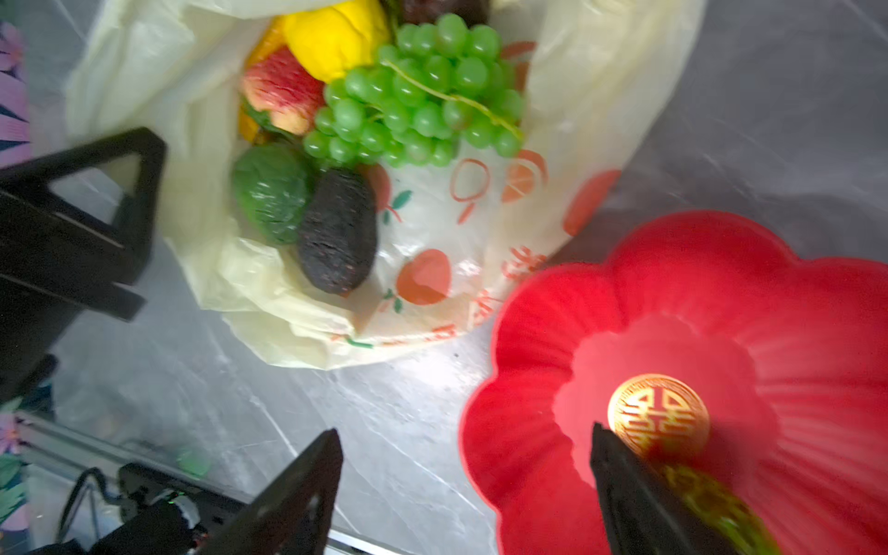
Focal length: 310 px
alignment offset from the gripper axis to the thin crinkly bag at (x=473, y=222) (centimeters): 1.0 to the right / 1.4 up
the thin crinkly bag at (x=473, y=222) forward offset from fingertips along the gripper's pointing direction (centimeters): 16.2
